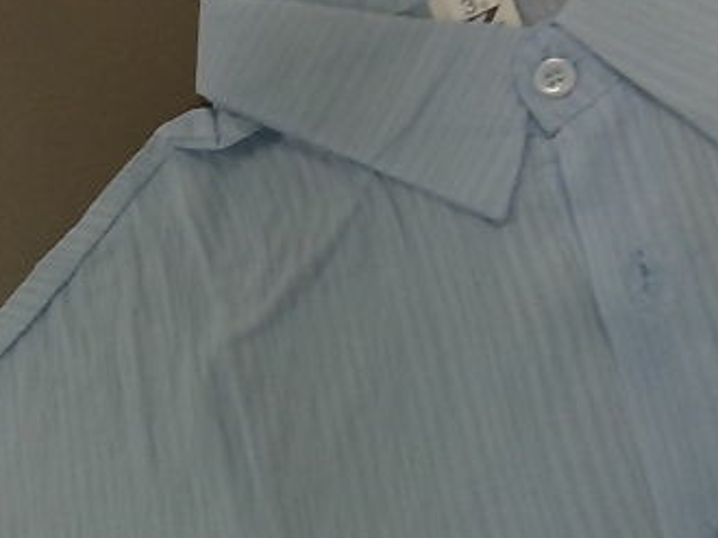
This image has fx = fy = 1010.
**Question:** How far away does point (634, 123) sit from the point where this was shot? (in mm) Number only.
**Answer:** 306

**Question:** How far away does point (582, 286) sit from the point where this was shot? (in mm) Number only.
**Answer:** 301

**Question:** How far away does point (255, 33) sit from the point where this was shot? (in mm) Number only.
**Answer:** 353

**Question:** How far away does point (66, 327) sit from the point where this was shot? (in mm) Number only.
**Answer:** 360

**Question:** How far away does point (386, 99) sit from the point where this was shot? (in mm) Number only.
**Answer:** 333

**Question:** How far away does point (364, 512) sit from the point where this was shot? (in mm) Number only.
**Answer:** 307

